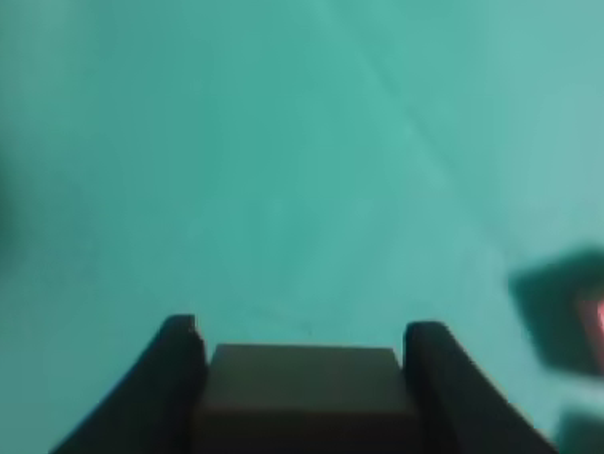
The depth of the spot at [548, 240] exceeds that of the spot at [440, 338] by 154 millimetres.
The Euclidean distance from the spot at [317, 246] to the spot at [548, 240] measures 78 millimetres.
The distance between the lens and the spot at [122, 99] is 276 millimetres.
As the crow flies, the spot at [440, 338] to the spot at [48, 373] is 203 millimetres.
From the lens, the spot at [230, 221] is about 274 millimetres away.
